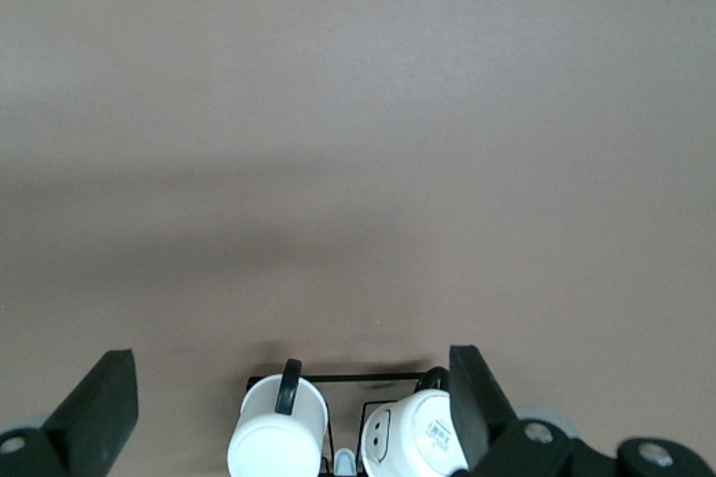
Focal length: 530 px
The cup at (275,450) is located 37.8 centimeters from the end effector's fingertips.
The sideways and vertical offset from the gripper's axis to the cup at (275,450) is 3.5 centimeters left and 23.7 centimeters down.
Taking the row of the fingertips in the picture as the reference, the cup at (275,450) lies below it.
